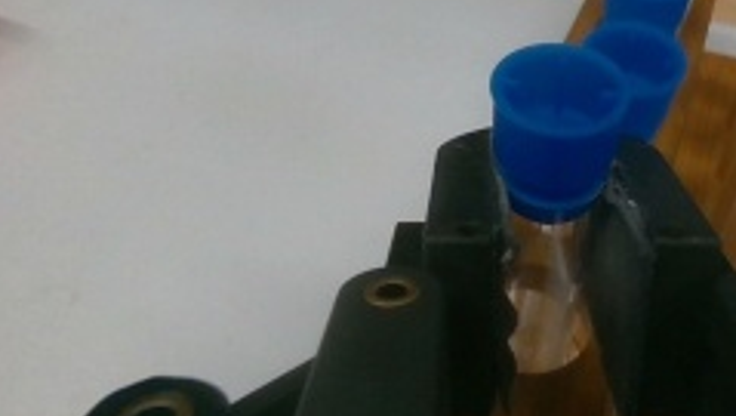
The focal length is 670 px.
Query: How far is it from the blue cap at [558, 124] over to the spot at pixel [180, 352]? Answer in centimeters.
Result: About 18.0 centimetres.
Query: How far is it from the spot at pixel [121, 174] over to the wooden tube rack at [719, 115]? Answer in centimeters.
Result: About 23.4 centimetres.
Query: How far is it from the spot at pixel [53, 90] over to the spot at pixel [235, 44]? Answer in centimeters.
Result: About 8.1 centimetres.
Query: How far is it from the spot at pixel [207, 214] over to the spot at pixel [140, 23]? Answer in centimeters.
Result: About 14.5 centimetres.
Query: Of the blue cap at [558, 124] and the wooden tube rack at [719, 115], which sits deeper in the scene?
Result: The wooden tube rack.
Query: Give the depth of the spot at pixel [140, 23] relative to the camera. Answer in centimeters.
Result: About 35.2 centimetres.
